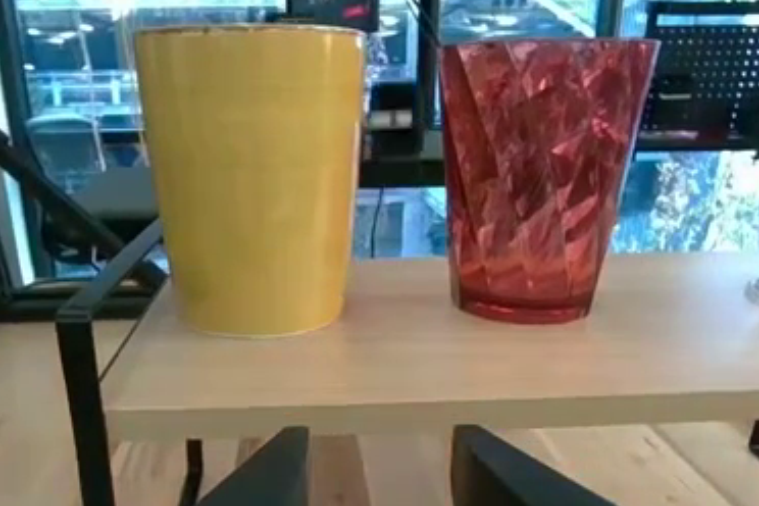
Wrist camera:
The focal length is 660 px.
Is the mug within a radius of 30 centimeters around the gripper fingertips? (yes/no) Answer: Yes
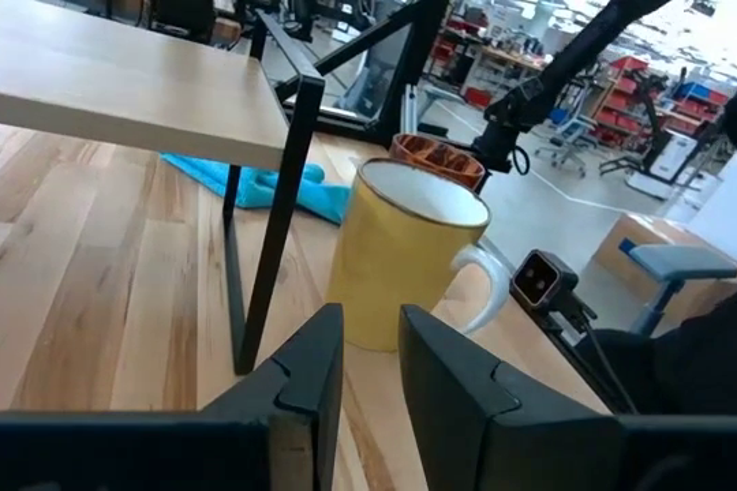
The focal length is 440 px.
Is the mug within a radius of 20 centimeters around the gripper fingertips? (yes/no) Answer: Yes
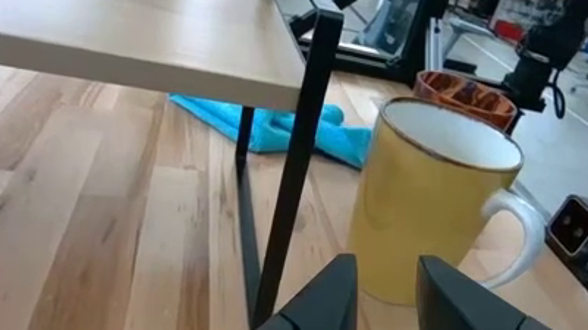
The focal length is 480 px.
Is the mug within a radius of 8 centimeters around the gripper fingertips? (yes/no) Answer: No
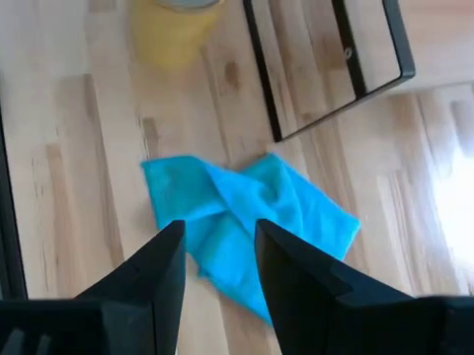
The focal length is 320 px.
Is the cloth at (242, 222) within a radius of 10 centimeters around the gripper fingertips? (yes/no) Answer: No
